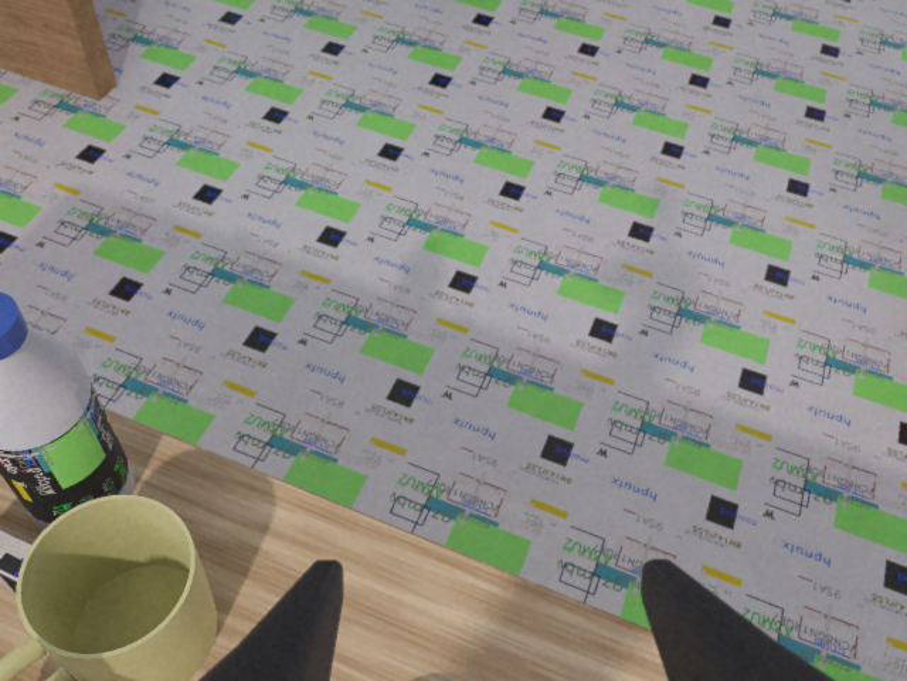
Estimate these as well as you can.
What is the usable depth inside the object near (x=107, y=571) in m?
0.07 m
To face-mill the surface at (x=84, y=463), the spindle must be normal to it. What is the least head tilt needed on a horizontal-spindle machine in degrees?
0 deg
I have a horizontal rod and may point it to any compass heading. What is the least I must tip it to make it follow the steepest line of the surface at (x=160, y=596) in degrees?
0 deg
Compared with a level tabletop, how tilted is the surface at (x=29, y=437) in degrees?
90 deg
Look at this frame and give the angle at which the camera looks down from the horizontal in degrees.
52 deg
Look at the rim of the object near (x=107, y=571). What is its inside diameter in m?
0.07 m
